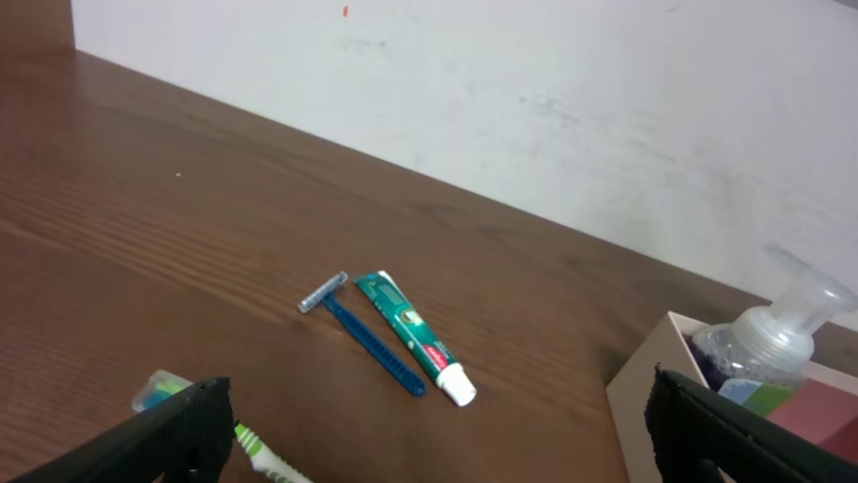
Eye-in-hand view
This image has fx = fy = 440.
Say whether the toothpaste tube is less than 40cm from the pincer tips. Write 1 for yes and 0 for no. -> 1
